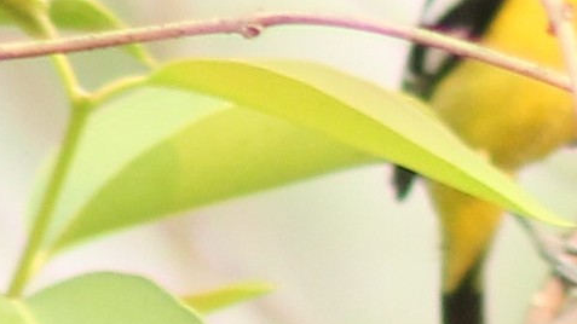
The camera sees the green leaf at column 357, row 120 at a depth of 54.1 cm.
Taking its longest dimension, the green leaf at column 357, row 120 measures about 7.8 cm.
